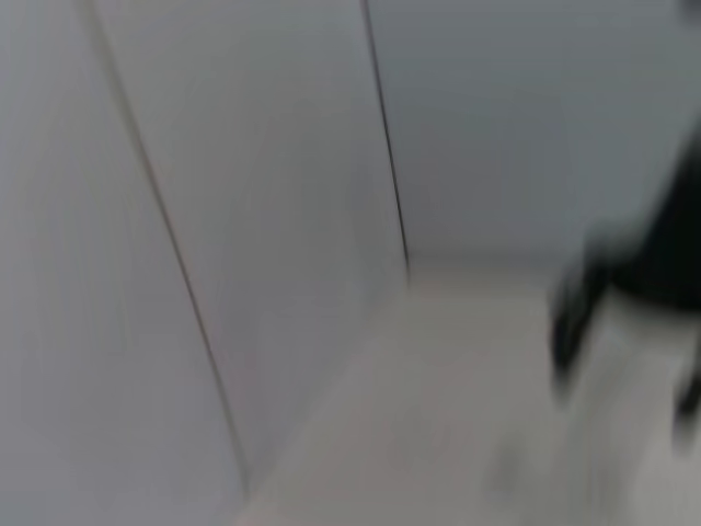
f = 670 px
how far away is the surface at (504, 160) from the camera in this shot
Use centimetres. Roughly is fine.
76 centimeters.
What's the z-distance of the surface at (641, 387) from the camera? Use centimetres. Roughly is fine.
65 centimeters.
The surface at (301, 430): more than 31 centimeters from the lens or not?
Yep.
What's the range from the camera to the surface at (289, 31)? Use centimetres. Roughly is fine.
60 centimeters.
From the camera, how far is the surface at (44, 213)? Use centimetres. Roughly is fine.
39 centimeters.
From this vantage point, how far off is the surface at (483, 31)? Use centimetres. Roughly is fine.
70 centimeters.
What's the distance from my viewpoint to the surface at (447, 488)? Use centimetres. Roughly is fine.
58 centimeters.
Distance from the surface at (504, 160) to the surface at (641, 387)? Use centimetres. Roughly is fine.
28 centimeters.
